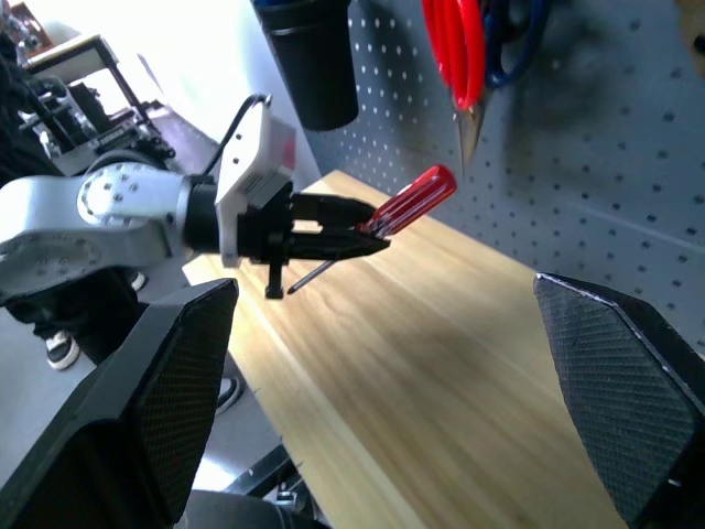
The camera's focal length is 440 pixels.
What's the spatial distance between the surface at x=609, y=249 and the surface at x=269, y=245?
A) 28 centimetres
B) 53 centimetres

A)

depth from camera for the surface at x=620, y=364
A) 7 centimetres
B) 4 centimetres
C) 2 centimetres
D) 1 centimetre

A)

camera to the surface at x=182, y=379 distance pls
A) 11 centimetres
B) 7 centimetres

B)

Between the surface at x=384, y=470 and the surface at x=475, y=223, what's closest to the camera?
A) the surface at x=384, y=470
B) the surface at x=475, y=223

A)

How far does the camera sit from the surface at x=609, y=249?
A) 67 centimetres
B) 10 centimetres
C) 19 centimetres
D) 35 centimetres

D)

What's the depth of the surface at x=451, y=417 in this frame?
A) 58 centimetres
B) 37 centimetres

B)

